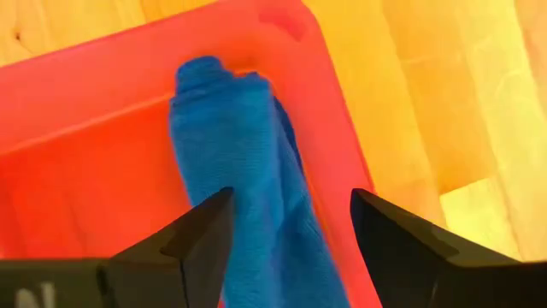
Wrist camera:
How far does the camera sit from the spot at pixel x=241, y=115? No need to be exact. Answer in a sentence. -> It's 11 centimeters away.
how far away is the spot at pixel x=198, y=56 from the camera in this shot
No need to be exact. Tell me briefly. -> 16 centimeters.
Say which is more distant from the camera: the spot at pixel x=183, y=46 or the spot at pixel x=167, y=278. Answer in a sentence. -> The farther one is the spot at pixel x=183, y=46.
So which is further, the spot at pixel x=415, y=155 or the spot at pixel x=186, y=79? Answer in a sentence. -> It's the spot at pixel x=415, y=155.
I want to know how far the spot at pixel x=529, y=80 is from the camera. No need to be exact. Tell me briefly. -> 19 centimeters from the camera.
